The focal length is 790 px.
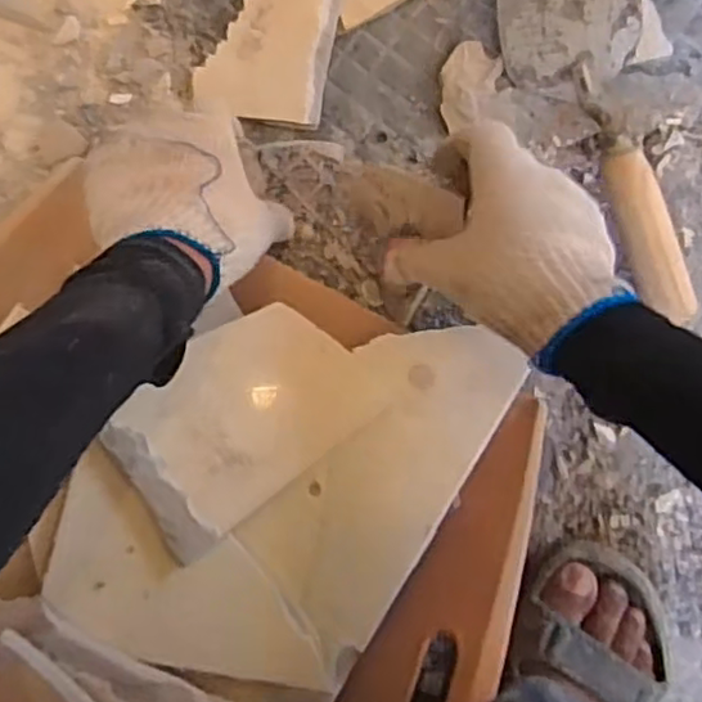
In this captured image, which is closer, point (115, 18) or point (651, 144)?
point (115, 18)

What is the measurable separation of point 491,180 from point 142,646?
325 millimetres

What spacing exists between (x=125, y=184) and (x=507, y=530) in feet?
1.03

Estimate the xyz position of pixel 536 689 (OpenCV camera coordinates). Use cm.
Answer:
(10.4, 18.9, 49.4)

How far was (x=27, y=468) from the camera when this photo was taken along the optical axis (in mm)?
314

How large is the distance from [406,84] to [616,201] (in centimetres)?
16.3

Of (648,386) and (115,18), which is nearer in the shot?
(648,386)

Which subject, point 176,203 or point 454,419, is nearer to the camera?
point 176,203

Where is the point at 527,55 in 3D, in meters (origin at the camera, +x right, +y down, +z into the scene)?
(0.123, -0.208, 0.539)

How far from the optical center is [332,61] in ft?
1.75

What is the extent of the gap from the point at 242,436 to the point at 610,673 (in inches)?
10.89

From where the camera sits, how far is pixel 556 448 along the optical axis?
577mm

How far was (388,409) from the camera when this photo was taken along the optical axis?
20.13 inches

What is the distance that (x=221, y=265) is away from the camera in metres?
0.41

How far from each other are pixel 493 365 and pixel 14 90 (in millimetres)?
376

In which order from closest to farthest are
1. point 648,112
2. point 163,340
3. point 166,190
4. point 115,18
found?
point 163,340
point 166,190
point 115,18
point 648,112

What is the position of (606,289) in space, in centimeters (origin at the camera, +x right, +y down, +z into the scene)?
(13.2, -3.4, 42.2)

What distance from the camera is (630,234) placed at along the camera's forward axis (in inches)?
21.06

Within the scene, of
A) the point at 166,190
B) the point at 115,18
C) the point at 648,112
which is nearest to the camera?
the point at 166,190

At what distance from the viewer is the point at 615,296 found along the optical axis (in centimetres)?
42.0

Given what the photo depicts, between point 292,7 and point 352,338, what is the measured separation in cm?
22.9

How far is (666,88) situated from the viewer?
55.7 centimetres

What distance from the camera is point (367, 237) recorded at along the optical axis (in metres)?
0.54
